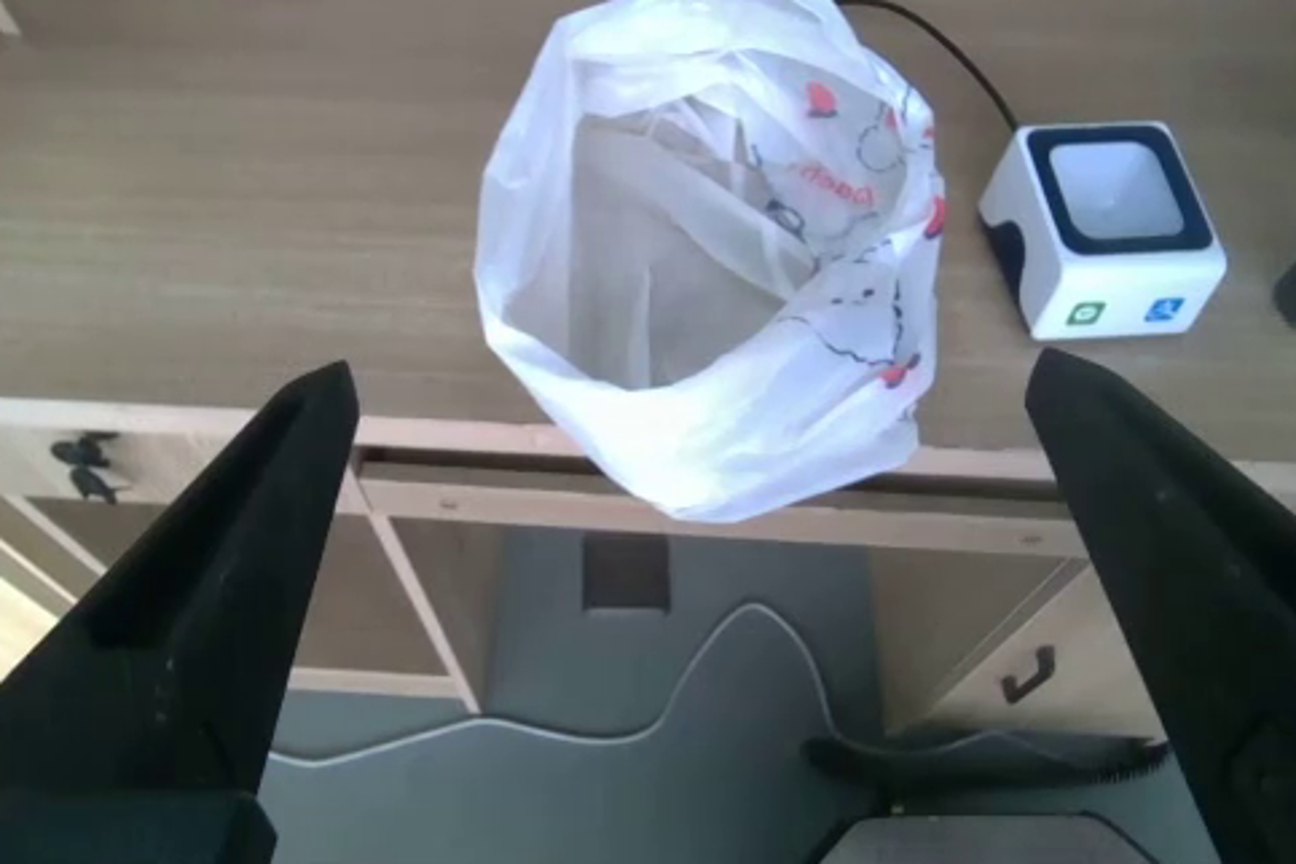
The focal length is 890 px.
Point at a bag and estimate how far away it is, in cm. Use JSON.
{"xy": [717, 202], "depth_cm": 54.4}
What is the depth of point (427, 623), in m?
0.81
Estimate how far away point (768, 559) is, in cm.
119.1
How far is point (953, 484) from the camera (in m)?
0.55
